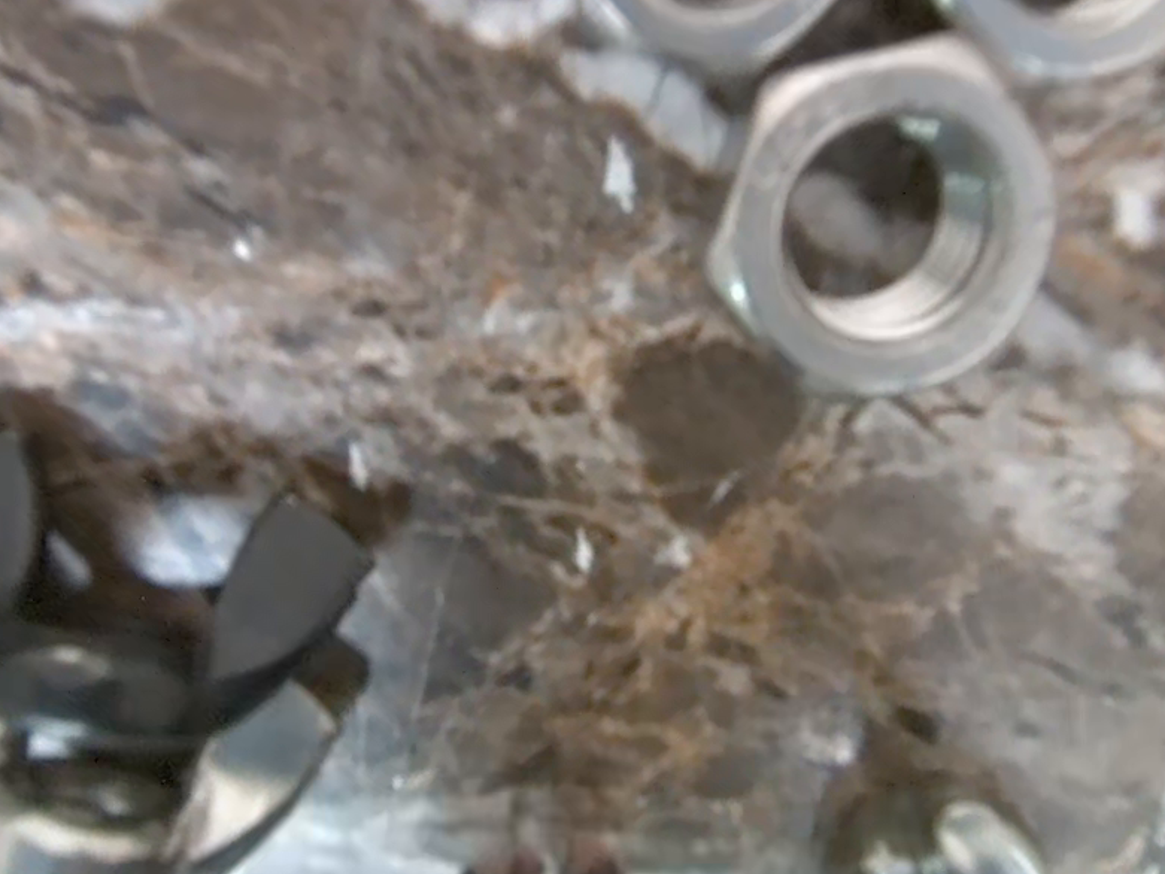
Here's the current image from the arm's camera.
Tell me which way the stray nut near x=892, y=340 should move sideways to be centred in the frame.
left
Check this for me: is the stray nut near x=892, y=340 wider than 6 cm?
no
